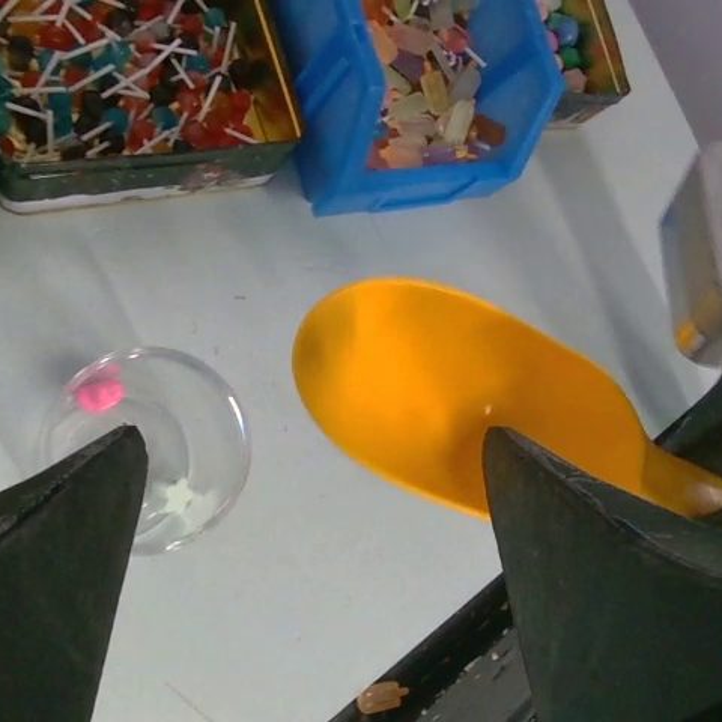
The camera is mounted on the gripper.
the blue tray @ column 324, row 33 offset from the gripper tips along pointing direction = 11.6 inches.
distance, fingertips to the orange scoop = 2.0 inches.
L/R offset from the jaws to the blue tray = Right: 0.3 inches.
